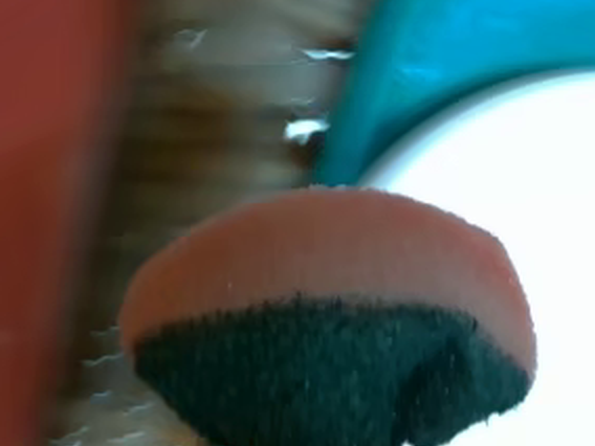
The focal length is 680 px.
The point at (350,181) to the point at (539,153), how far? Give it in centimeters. 5.9cm
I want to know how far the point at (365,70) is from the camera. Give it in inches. 7.6in
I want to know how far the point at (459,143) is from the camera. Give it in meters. 0.198m
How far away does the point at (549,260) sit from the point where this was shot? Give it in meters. 0.214m
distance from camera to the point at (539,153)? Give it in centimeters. 20.3cm
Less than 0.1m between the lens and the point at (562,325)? no
